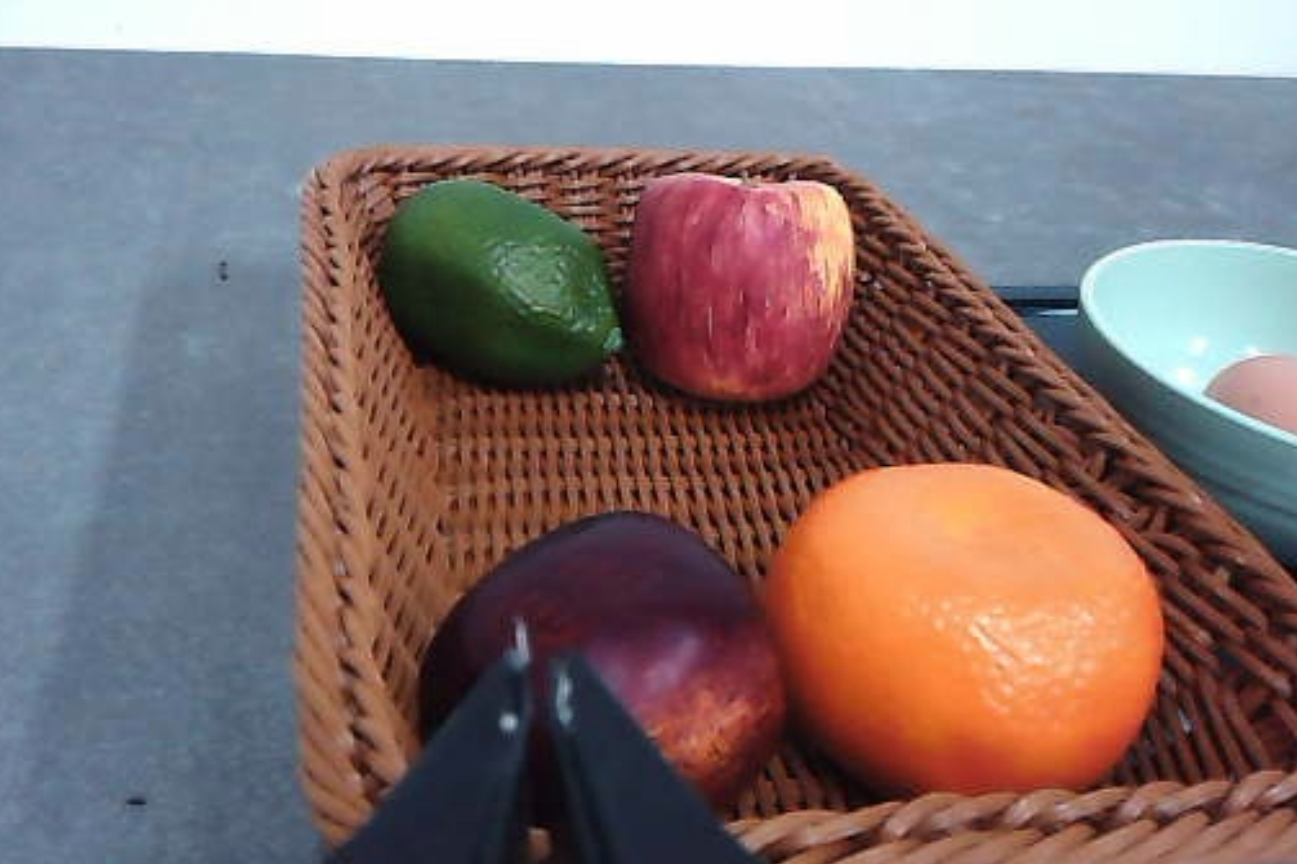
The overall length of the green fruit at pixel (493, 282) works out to 8.0 cm.
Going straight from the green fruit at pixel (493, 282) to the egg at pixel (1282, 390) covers 25.0 cm.
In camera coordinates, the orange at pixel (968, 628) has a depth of 21.6 cm.
